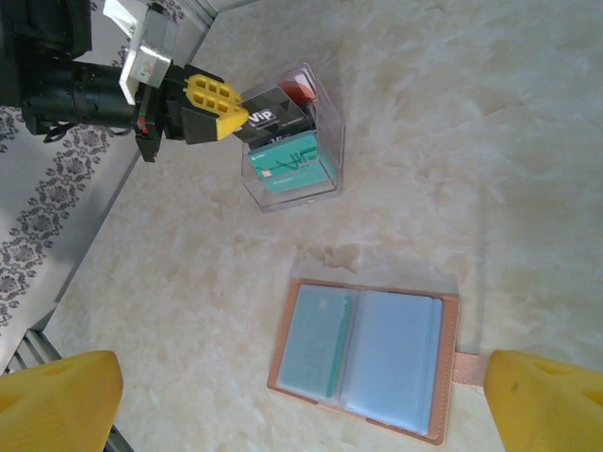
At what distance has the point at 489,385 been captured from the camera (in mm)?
93

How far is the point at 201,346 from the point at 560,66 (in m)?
0.44

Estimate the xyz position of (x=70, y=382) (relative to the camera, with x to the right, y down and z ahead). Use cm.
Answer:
(-4.7, 3.1, 7.5)

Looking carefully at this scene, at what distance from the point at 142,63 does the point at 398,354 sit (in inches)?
11.71

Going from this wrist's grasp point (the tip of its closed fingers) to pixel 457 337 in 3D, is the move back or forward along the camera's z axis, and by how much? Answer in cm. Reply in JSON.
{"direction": "forward", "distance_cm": 17.9}

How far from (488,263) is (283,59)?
43.2cm

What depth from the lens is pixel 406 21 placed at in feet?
1.44

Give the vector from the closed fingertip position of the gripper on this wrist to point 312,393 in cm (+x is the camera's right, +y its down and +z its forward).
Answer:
(0.8, 10.2, 21.7)

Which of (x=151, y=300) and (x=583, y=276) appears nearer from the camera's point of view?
(x=583, y=276)

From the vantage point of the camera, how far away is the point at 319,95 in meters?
0.39

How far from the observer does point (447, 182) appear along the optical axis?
328 millimetres

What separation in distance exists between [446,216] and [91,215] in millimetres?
673

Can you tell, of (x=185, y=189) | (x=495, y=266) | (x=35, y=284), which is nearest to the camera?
(x=495, y=266)

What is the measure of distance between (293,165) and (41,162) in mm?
516

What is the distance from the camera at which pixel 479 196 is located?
1.006 ft

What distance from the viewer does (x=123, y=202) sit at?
664 millimetres

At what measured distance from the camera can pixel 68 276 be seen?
0.71 m

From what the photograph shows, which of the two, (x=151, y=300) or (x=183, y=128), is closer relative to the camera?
(x=183, y=128)

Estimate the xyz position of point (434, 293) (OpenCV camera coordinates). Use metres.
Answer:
(0.106, 0.051, 0.295)

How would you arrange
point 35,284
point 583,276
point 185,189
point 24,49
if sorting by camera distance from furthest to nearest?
1. point 35,284
2. point 185,189
3. point 24,49
4. point 583,276

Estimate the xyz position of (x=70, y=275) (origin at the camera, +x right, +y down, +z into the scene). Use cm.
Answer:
(-44.9, 8.8, 71.3)

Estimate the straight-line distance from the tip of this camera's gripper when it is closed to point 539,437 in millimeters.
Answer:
52

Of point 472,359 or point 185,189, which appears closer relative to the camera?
point 472,359

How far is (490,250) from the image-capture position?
284 millimetres

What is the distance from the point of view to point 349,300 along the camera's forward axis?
1.066 ft

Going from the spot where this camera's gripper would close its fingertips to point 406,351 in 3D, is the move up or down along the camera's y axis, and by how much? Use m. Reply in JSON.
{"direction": "down", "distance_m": 0.057}

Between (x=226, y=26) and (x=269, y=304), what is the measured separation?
597mm
